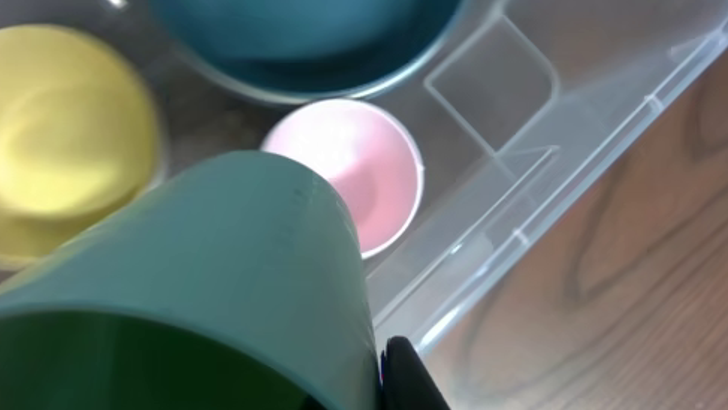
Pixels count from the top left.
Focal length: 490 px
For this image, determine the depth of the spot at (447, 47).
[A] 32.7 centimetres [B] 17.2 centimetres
[A]
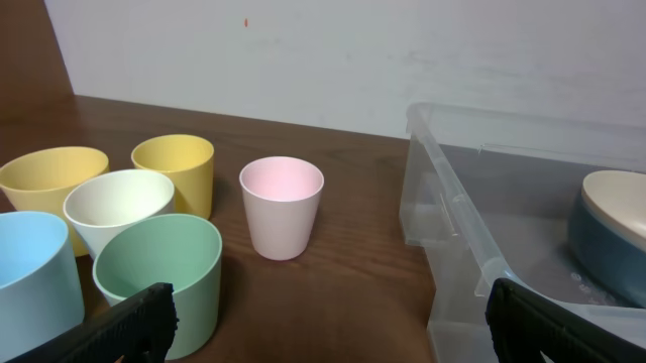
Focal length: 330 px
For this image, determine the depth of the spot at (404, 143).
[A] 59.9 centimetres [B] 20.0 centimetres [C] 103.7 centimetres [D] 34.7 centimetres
[A]
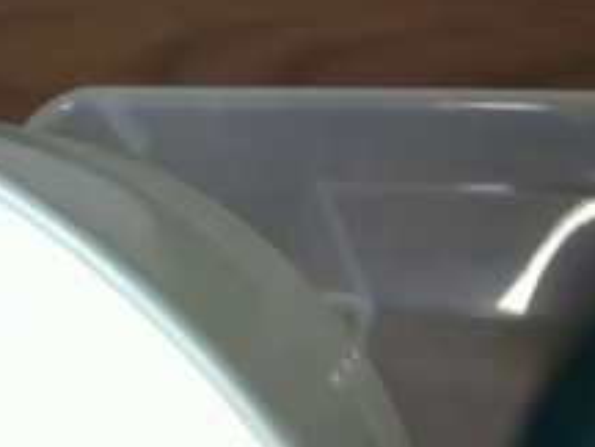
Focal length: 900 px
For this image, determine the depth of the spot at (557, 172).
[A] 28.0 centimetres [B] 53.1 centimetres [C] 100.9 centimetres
[A]
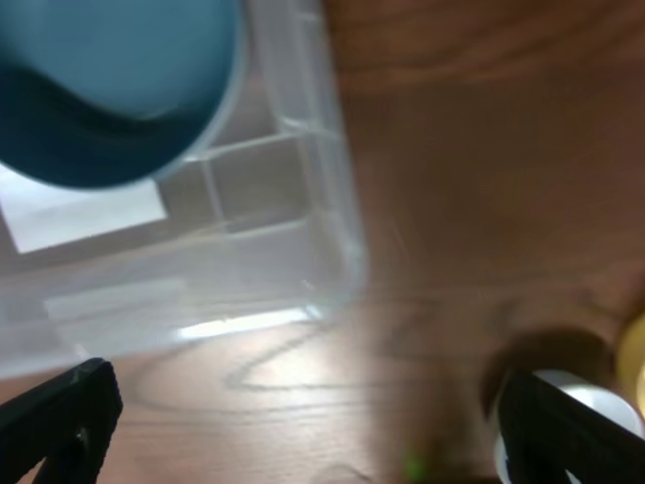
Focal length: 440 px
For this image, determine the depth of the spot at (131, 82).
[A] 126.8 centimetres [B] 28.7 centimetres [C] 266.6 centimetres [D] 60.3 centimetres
[B]
